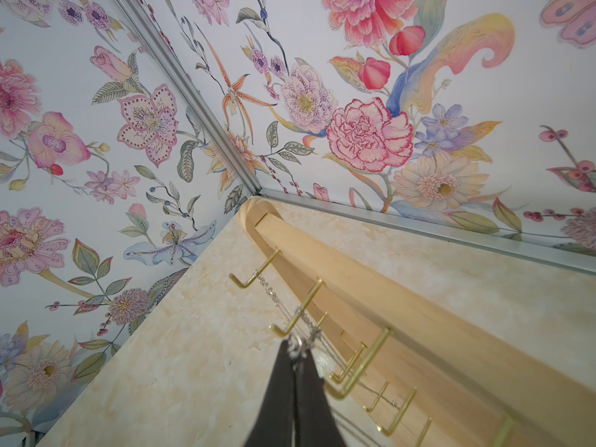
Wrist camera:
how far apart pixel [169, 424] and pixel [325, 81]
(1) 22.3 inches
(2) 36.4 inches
(1) 22.3 inches
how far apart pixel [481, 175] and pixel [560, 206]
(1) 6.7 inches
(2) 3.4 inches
(2) 3.4 inches
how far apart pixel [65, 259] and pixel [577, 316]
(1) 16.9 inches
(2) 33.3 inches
(2) 33.3 inches
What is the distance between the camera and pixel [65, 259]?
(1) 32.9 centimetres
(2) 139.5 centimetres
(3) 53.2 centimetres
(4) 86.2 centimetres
(3) 53.2 centimetres
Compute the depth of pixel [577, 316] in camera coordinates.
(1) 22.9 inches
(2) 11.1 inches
(2) 11.1 inches
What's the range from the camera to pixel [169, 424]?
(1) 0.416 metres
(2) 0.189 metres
(1) 0.416 metres
